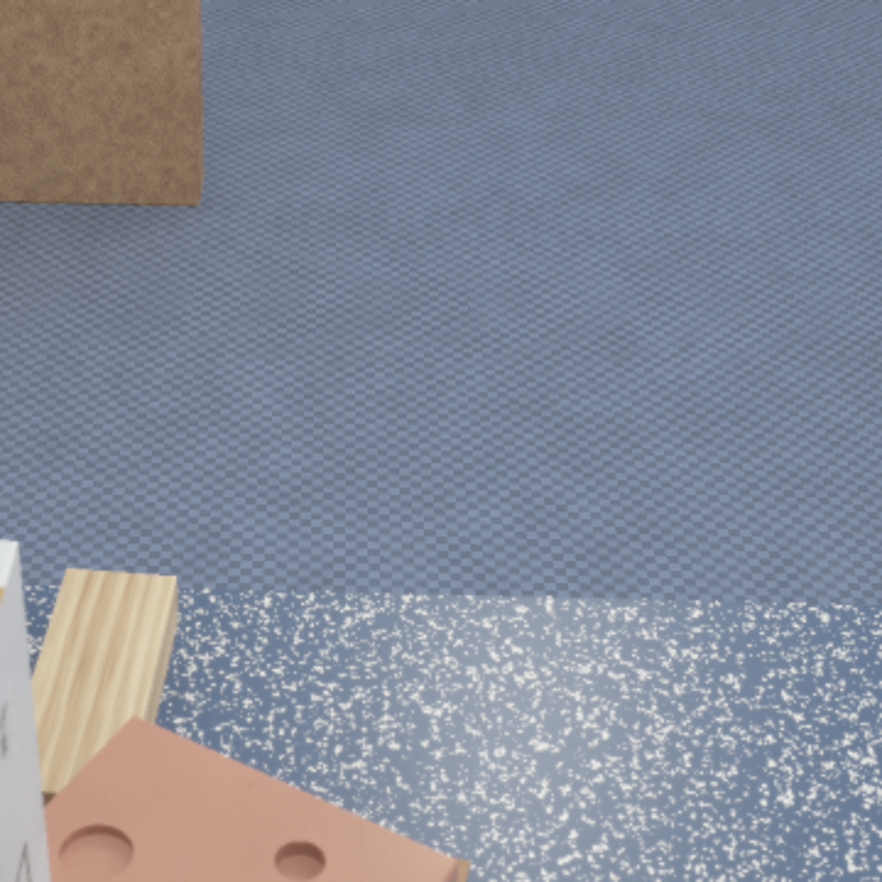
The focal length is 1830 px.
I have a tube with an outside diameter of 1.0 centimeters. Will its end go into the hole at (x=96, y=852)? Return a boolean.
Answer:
True
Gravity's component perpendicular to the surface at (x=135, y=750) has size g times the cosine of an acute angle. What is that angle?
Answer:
0 degrees
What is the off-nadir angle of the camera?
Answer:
55 degrees
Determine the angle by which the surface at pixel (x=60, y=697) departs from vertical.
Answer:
90 degrees
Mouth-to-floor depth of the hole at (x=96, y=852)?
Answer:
0.3 centimeters
